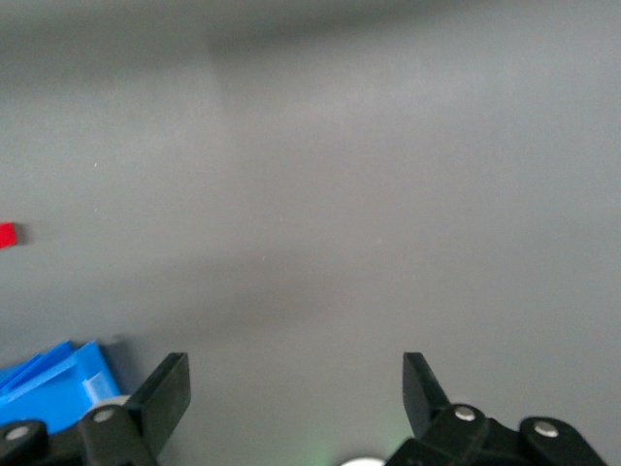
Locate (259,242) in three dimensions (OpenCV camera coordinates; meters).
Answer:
(-0.085, 0.012, 0.602)

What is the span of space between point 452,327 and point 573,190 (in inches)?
11.54

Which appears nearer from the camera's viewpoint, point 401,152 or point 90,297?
point 401,152

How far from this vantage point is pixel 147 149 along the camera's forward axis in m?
0.564

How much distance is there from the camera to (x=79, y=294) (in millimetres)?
619

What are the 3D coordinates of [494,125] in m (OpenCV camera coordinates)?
(0.274, -0.164, 0.563)

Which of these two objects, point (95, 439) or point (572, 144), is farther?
point (572, 144)

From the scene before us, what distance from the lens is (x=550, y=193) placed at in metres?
0.591

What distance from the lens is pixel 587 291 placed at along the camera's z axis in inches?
24.93

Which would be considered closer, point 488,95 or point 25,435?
point 25,435

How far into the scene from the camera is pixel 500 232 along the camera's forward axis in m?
0.605

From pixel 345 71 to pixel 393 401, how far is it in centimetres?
56.6

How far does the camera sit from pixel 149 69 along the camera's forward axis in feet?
1.758

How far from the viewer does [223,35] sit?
1.728 ft

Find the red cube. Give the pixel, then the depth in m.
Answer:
(8, 235), 0.584 m

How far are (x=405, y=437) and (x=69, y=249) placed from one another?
2.219 ft

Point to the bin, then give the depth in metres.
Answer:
(54, 392), 0.649 metres

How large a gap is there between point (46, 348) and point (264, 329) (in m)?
0.379

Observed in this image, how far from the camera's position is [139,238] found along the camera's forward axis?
597mm
